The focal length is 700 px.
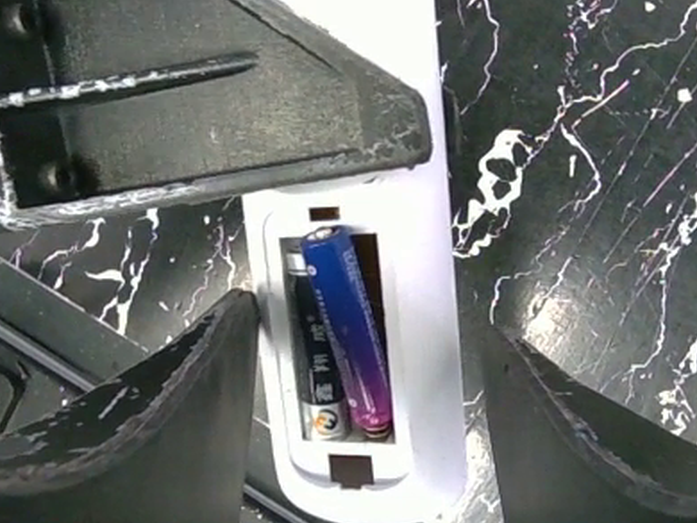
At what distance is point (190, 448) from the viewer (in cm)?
8.6

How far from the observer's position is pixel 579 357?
35.1 cm

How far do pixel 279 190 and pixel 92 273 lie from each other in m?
0.293

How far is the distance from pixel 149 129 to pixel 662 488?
4.38 inches

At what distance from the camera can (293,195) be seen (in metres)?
0.144

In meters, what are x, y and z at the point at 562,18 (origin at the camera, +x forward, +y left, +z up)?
(0.354, -0.110, 0.125)

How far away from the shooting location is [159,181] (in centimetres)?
14.1

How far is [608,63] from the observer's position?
0.350 m

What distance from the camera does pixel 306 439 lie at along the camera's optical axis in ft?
0.502

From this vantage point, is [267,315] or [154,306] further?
[154,306]

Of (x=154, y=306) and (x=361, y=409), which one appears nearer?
(x=361, y=409)

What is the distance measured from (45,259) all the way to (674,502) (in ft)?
1.331

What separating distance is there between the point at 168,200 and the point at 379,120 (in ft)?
0.140

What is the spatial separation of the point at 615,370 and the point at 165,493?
317 millimetres

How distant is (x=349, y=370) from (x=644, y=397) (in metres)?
0.253

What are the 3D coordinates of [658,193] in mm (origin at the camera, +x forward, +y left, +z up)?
(344, -156, 34)

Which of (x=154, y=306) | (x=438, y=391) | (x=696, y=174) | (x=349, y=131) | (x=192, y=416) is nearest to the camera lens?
(x=192, y=416)

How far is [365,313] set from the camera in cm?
14.2

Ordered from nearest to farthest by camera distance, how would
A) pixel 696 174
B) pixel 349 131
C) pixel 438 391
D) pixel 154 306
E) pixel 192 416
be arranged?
pixel 192 416, pixel 349 131, pixel 438 391, pixel 696 174, pixel 154 306

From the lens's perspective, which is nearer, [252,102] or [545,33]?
[252,102]

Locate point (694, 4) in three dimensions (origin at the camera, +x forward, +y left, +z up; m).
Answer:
(0.341, -0.174, 0.130)

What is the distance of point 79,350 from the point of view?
41.1 centimetres

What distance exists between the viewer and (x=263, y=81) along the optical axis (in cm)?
13.0
